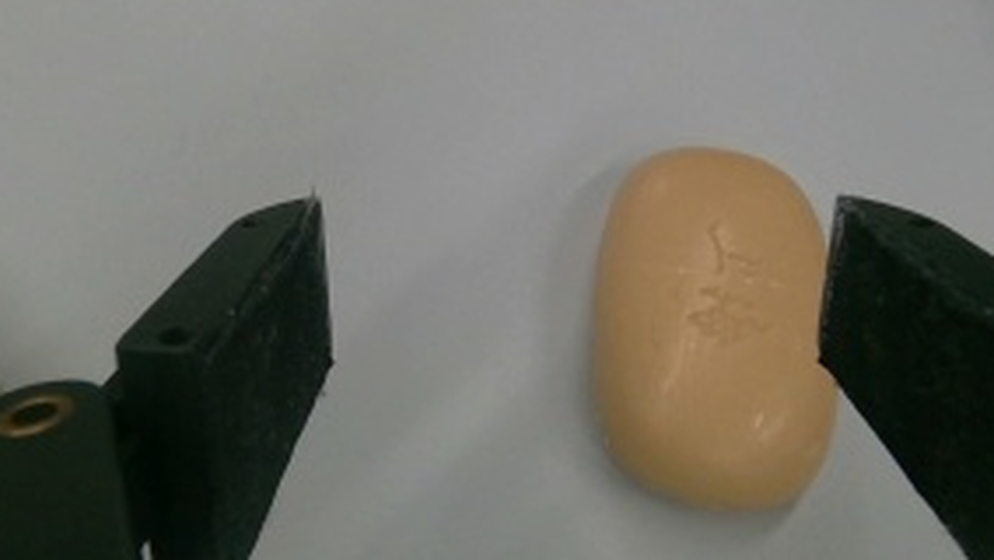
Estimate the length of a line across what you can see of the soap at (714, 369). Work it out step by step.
Physical size ≈ 8.5 cm
Opposite edges: (714, 148), (714, 509)
Apparent size = 509 - 148 = 361 px
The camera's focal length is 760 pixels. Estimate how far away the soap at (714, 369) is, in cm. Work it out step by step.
Depth = focal length * physical size / apparent size = 760 * 8.5 / 361 = 17.9 cm
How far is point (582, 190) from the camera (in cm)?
21.6
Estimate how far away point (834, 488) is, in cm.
17.6
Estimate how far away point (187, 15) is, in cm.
24.8
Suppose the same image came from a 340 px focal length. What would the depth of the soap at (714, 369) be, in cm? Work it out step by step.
Depth = focal length * physical size / apparent size = 340 * 8.5 / 361 = 8.0 cm
